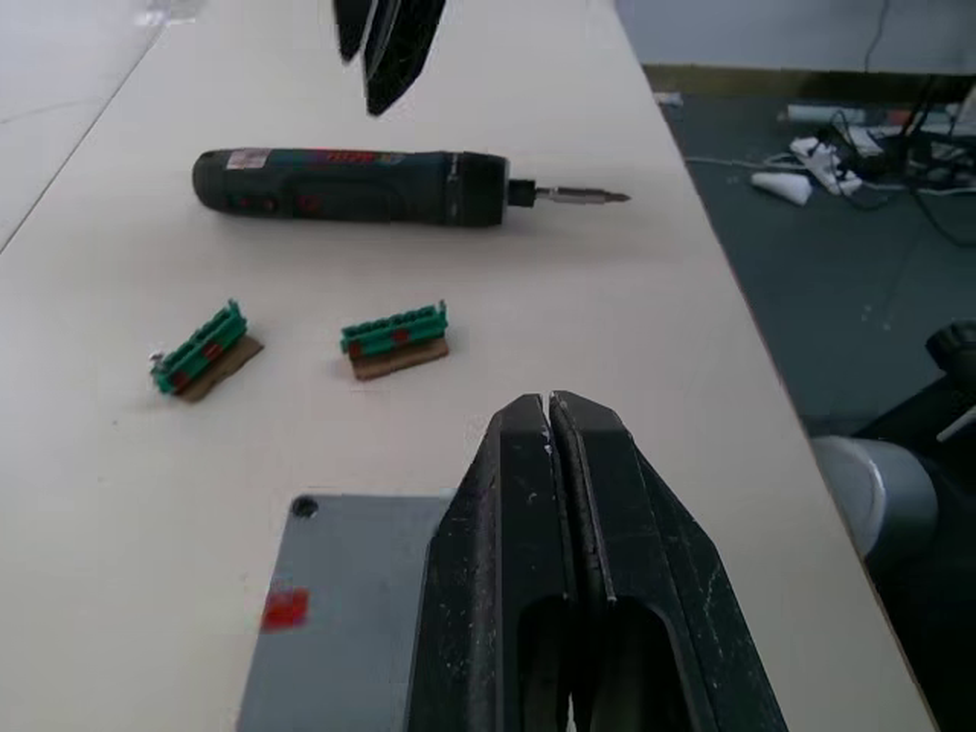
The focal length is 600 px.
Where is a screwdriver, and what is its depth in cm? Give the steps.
Pixel: (449, 189)
Opposite edges: (192, 177), (628, 196)
Size in the image = sqrt((628 - 192)^2 + (196 - 177)^2) = 436 px
Physical size ≈ 23.1 cm
Depth = focal length * physical size / size in the image = 600 * 23.1 / 436 = 31.8 cm
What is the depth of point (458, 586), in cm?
6.0
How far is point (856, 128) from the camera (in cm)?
150.4
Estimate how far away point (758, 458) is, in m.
0.230
